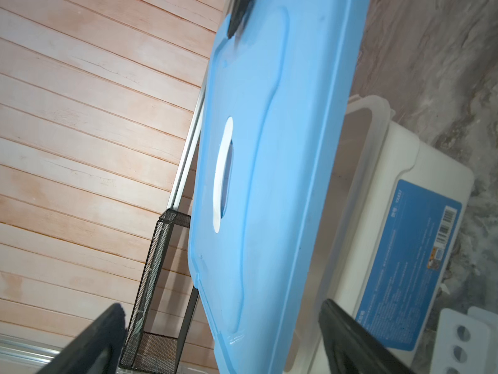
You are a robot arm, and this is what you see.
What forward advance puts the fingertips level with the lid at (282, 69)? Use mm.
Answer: Around 77 mm
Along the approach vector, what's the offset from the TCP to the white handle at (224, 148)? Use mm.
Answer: Around 147 mm
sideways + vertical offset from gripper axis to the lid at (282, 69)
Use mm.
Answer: 37 mm to the right and 93 mm up
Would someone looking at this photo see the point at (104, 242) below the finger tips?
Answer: No
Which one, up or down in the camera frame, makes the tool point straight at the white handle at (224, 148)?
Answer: Up
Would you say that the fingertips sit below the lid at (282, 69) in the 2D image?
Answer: Yes
